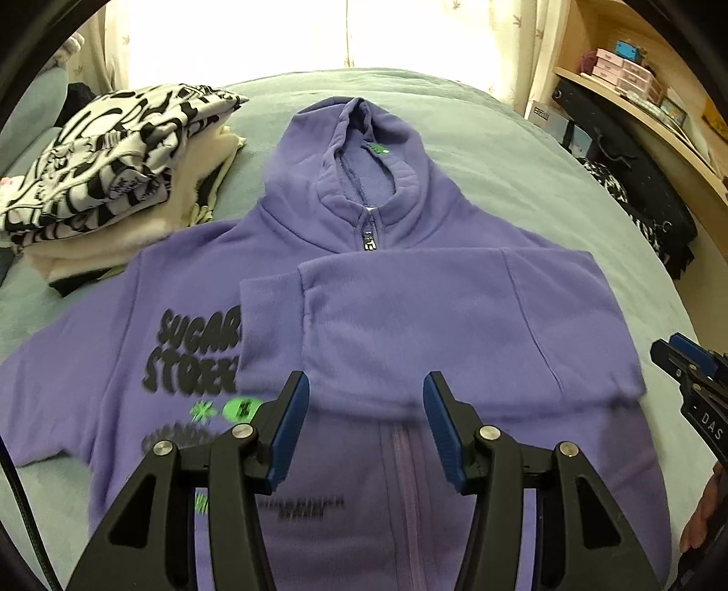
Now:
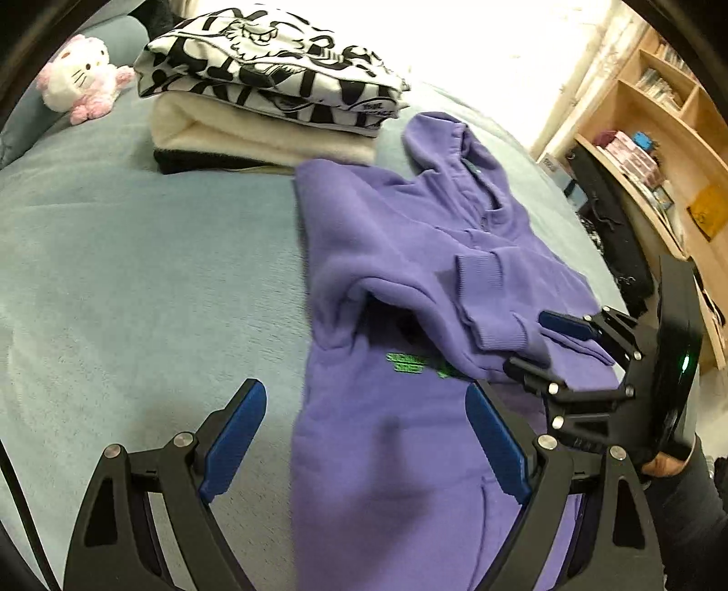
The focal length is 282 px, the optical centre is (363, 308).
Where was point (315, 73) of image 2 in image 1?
[70, 189]
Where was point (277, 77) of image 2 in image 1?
[56, 210]
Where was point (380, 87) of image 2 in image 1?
[112, 164]
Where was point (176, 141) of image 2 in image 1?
[52, 274]
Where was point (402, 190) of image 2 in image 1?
[222, 240]
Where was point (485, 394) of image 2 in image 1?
on the gripper
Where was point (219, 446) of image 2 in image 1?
on the gripper
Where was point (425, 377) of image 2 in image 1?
hidden
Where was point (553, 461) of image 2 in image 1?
on the gripper
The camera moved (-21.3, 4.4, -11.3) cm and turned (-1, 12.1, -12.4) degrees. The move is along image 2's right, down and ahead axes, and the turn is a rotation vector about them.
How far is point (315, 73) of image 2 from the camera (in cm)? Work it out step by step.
In image 1: (70, 189)
Lens distortion: too large to triangulate
Estimated depth: about 18.3 cm
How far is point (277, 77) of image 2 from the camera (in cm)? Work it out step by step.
In image 1: (56, 210)
Lens distortion: too large to triangulate
Estimated depth: about 17.6 cm
